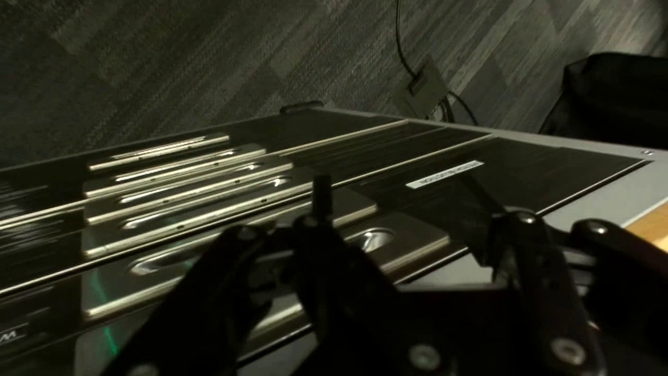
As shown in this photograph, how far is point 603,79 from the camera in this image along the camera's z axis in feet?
4.281

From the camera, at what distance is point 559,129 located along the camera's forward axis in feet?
4.446
